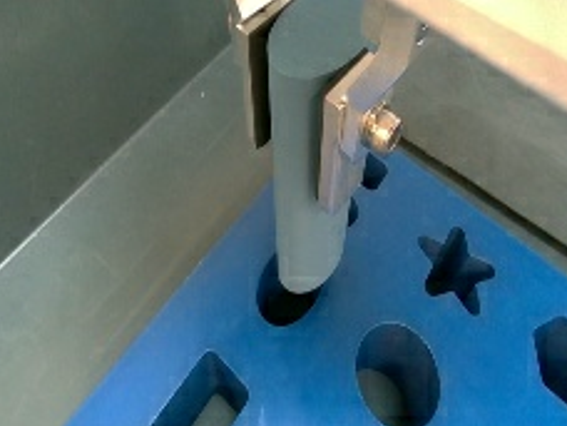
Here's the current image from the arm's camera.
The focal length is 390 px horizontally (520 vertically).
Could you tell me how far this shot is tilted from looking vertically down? ~40°
